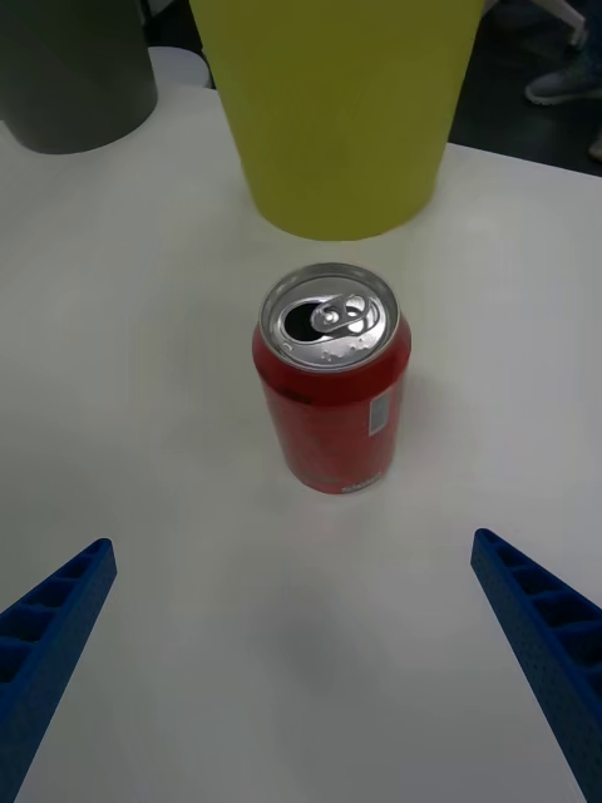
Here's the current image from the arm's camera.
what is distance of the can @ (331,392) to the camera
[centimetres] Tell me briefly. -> 18.2 cm.
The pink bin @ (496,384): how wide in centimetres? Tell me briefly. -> This image doesn't seem to have a pink bin in it.
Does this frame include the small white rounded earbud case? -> No.
